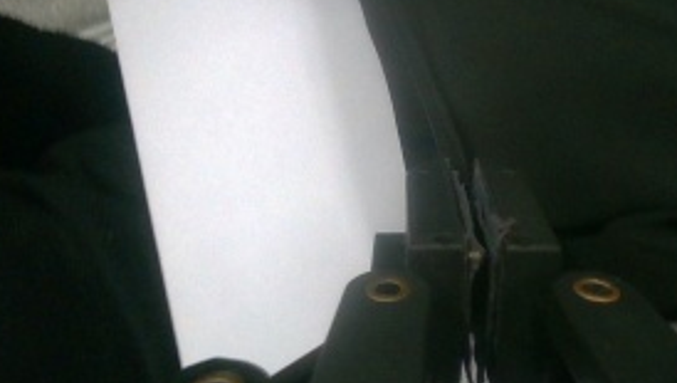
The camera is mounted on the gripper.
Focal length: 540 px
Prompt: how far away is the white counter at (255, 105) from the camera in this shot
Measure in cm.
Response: The depth is 19 cm.

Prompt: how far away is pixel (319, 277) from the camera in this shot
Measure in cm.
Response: The depth is 16 cm.

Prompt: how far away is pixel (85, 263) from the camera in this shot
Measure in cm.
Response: The depth is 22 cm.

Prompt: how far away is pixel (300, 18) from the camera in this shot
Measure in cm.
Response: The depth is 21 cm.

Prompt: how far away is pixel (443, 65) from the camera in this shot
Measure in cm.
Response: The depth is 16 cm.

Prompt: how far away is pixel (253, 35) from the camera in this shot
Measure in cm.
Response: The depth is 21 cm.

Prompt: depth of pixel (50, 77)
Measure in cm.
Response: Somewhere near 32 cm.

